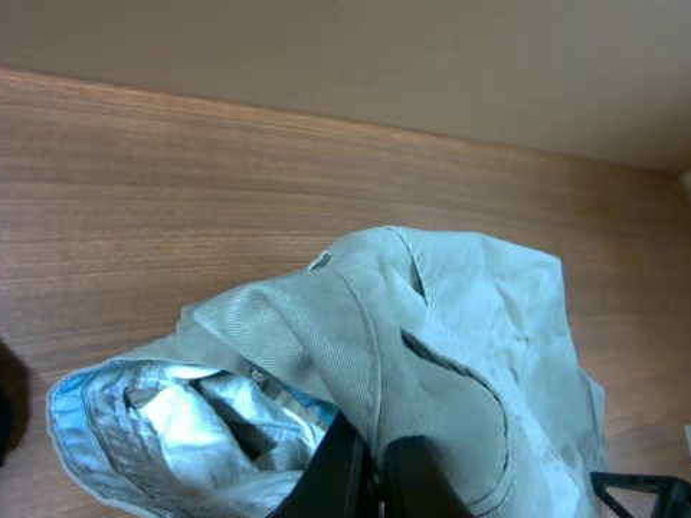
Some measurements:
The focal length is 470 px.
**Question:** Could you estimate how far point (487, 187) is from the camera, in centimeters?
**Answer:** 57.2 centimeters

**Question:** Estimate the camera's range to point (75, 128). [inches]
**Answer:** 15.0 inches

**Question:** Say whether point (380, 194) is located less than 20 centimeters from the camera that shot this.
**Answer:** no

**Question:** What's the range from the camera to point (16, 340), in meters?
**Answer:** 0.314 meters

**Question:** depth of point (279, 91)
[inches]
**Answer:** 17.7 inches

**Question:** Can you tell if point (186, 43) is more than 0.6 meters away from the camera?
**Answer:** no

